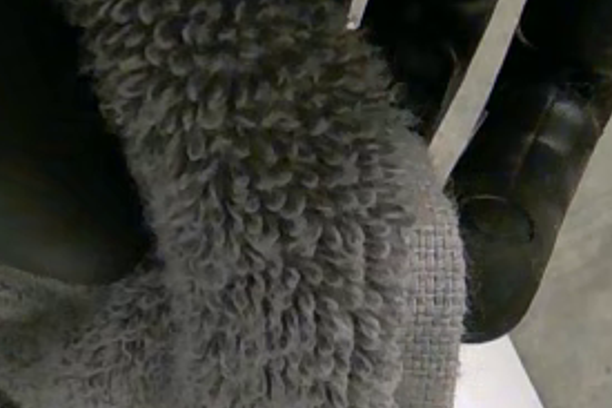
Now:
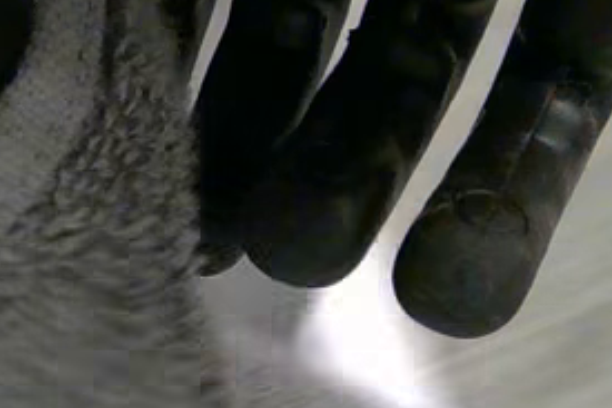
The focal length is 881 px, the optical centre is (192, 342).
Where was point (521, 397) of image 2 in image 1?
[567, 294]
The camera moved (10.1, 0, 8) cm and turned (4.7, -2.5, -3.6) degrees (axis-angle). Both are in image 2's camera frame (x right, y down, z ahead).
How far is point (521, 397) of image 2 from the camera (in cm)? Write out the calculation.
In image 1: (567, 294)
Lens distortion: small
Without the rotation = (567, 294) rotated by (-4.7, 2.5, 3.6) degrees = (613, 391)
Shift in x = 613 - 521 = 92 px
Pixels from centre = 613 - 192 = 421 px
Depth = (focal length * move right - pixels from centre * move ahead) / shift = (881 * 10.1 - 421 * 8) / 92 = (8898.1 - 3368) / 92 = 5530.1 / 92 = 60.1 cm
